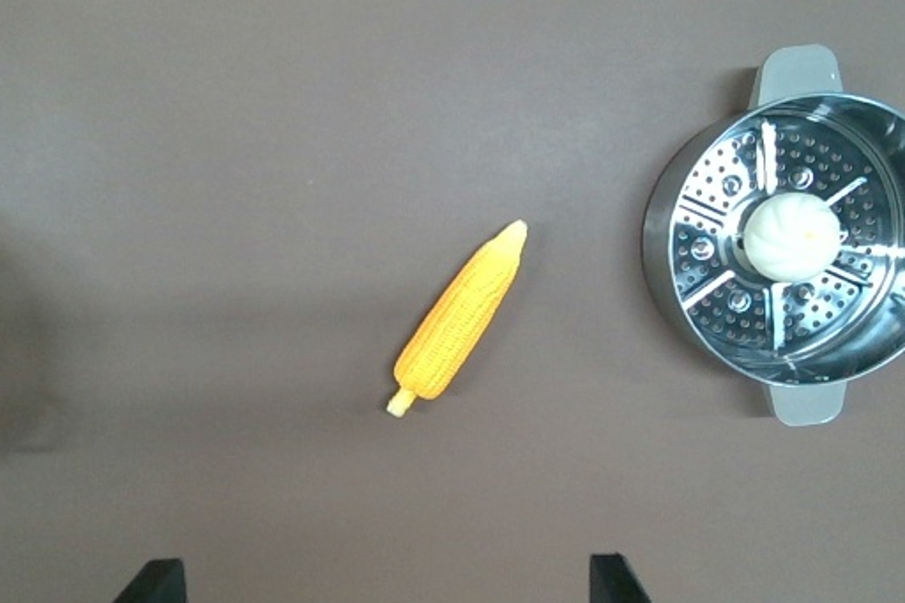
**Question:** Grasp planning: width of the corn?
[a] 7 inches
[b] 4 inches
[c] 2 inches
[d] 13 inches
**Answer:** [c] 2 inches

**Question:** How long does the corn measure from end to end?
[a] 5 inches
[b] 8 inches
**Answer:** [b] 8 inches

